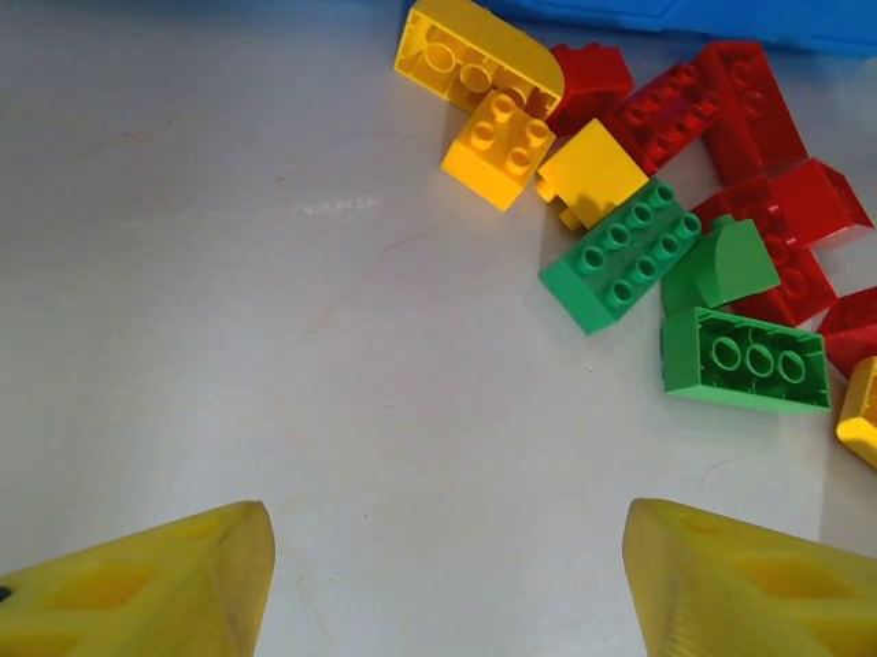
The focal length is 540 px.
Rotate this image 180 degrees: would the yellow lego at x=592, y=174 then appear higher than the green brick at x=729, y=359?
Answer: no
With the origin at the green brick at x=729, y=359 and x increasing to the left in the image, is the yellow brick at x=498, y=151's x coordinate negative or positive?
Answer: positive
Reading the picture like a line of English text, which of the green brick at x=729, y=359 or the yellow lego at x=592, y=174 would you reach first?
Answer: the yellow lego
